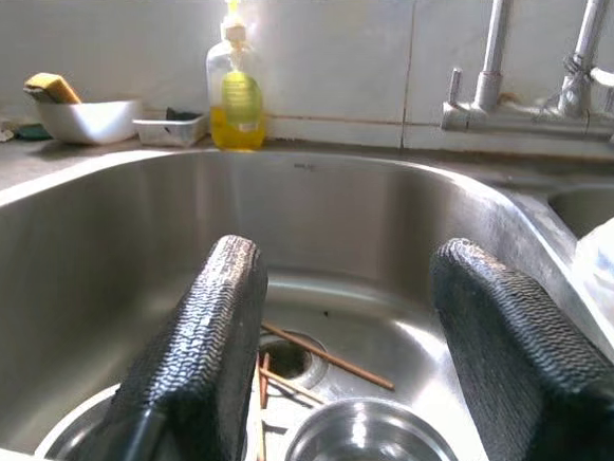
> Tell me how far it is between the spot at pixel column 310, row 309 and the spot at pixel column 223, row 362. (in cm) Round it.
Around 52 centimeters.
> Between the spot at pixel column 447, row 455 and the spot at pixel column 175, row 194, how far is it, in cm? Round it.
Roughly 41 centimeters in a straight line.
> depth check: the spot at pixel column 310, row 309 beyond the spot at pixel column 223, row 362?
Yes
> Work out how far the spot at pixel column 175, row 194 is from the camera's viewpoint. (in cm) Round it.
That's 55 centimeters.
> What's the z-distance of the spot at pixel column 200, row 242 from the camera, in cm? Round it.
Somewhere near 58 centimeters.
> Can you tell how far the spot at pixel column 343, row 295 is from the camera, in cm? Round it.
The spot at pixel column 343, row 295 sits about 57 centimeters away.
